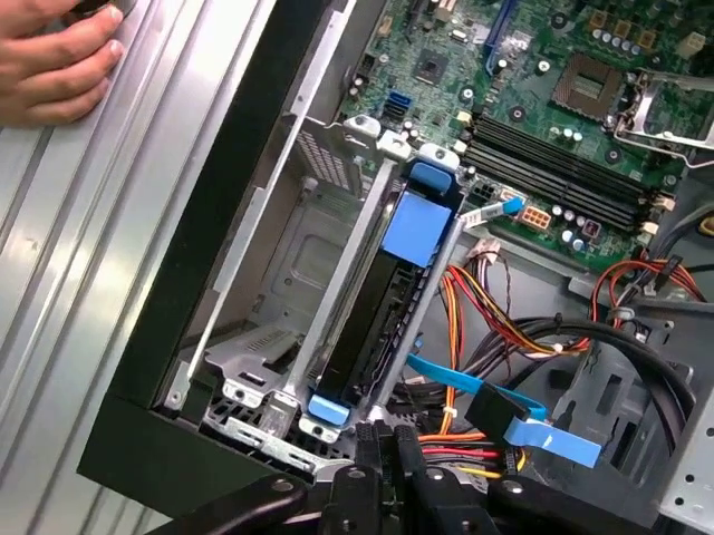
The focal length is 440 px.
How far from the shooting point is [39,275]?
0.352m

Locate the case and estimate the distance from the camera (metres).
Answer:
(169, 446), 0.169 metres

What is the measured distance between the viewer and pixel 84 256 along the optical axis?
0.351 metres

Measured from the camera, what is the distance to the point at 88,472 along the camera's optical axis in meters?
0.171

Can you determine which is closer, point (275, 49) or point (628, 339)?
point (275, 49)

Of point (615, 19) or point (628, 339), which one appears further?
point (615, 19)

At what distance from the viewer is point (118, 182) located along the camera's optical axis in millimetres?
350

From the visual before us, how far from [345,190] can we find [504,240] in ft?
0.410

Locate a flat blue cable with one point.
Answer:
(491,396)

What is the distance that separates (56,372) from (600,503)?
0.401 metres

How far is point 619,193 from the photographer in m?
0.311

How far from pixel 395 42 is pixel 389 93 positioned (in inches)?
1.50

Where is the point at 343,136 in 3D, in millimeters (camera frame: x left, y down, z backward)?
(6, -61, -197)

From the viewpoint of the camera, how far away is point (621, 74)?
0.316m

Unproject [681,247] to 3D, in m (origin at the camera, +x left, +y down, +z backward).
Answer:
(-0.242, -0.019, -0.325)

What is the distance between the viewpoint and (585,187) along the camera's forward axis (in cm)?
31.6

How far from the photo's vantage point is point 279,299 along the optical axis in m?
0.339

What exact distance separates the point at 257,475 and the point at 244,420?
0.023m

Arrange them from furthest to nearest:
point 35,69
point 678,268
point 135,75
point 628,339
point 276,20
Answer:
point 135,75
point 35,69
point 678,268
point 628,339
point 276,20
